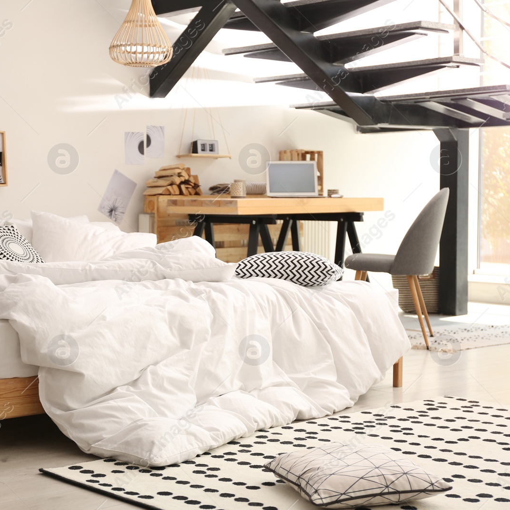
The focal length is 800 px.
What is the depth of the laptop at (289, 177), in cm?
583.2
